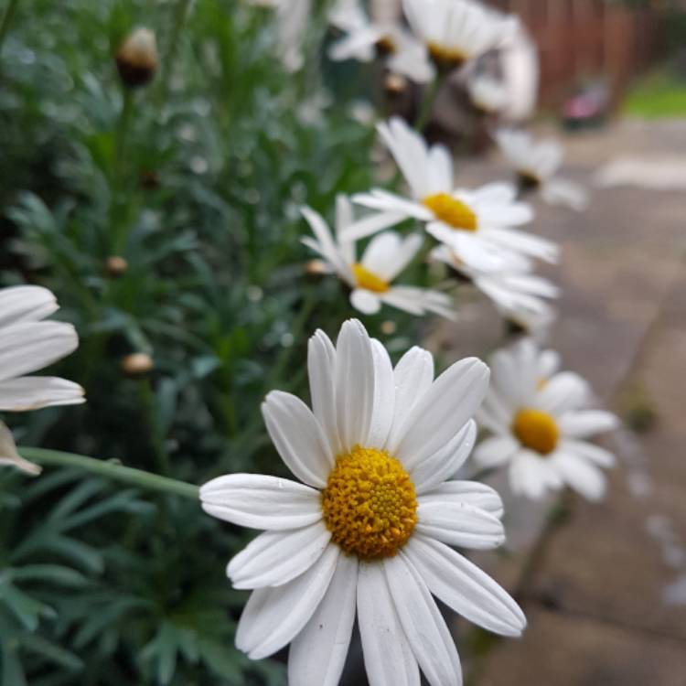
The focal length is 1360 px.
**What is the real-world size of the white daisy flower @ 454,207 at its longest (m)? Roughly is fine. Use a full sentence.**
Judging from the image, the white daisy flower @ 454,207 is about 0.05 metres long.

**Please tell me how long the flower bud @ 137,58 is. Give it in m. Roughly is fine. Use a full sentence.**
At full length, the flower bud @ 137,58 measures close to 0.01 metres.

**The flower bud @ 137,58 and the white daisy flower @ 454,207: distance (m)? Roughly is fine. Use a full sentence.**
distance from the flower bud @ 137,58 to the white daisy flower @ 454,207 is roughly 0.07 metres

